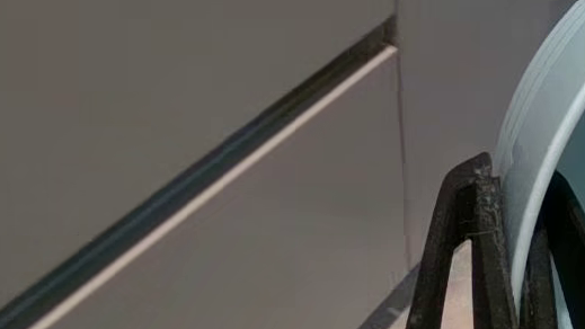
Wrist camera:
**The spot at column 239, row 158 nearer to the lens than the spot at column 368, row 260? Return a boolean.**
true

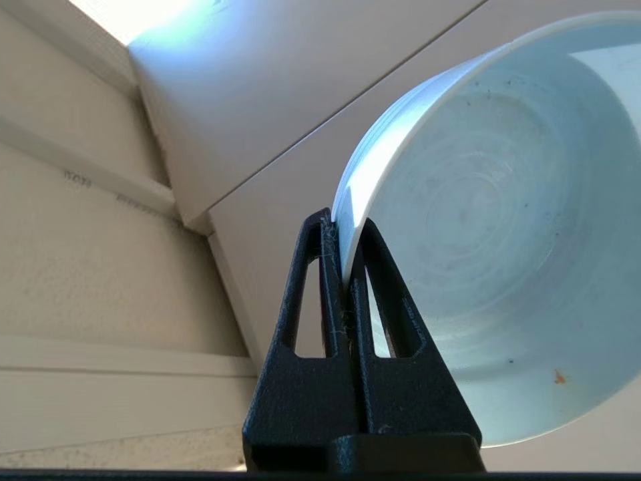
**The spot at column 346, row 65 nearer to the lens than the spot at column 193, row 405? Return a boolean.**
false

